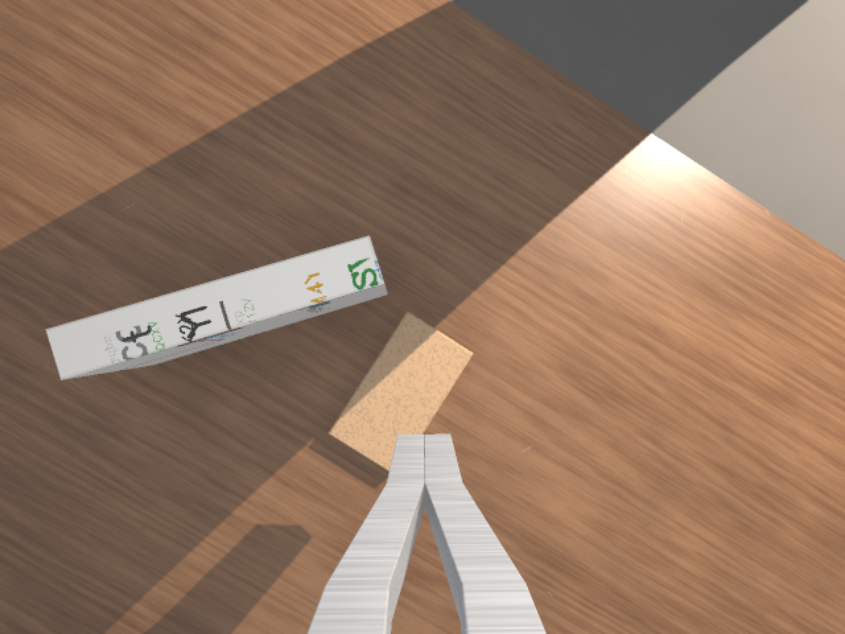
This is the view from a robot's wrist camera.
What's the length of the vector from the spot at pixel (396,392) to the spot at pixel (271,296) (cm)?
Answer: 7.5
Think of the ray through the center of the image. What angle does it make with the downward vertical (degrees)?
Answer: 4
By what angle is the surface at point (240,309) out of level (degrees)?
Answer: 0
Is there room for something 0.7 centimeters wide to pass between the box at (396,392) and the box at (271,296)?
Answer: yep
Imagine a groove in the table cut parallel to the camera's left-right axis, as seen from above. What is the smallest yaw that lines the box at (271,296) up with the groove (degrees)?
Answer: 17
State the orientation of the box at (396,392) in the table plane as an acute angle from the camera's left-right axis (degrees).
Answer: 57
